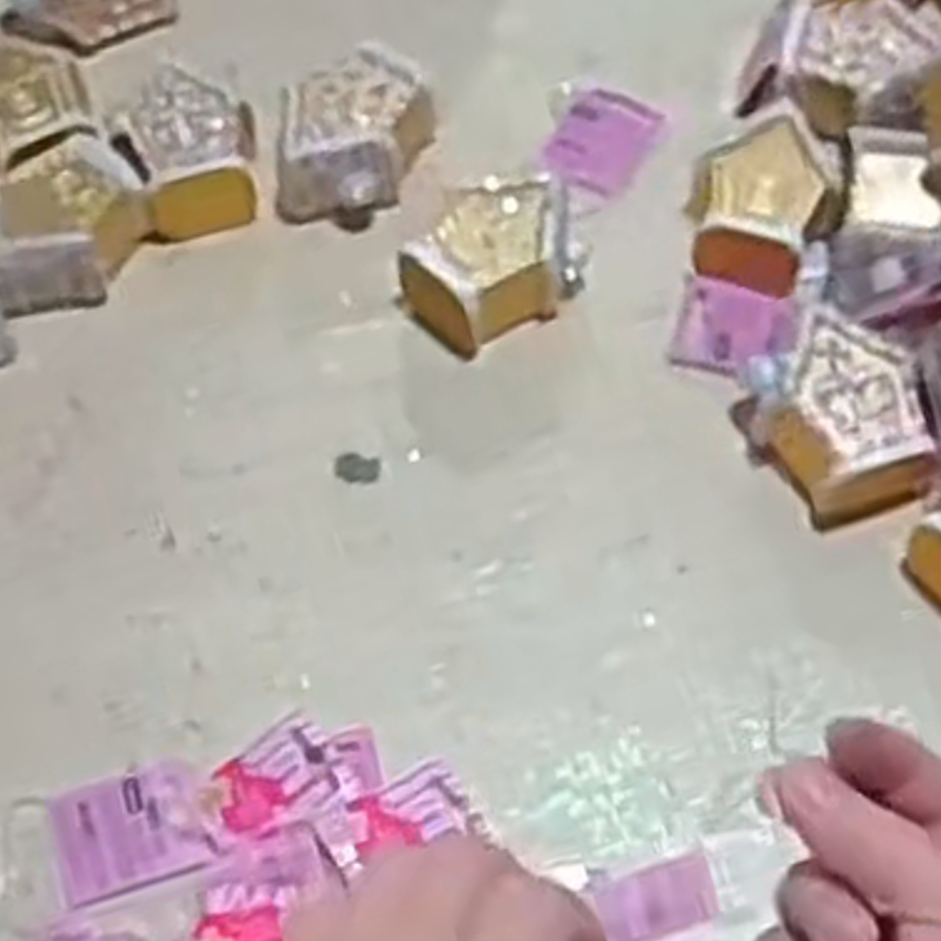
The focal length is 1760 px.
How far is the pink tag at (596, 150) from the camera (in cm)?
87.3
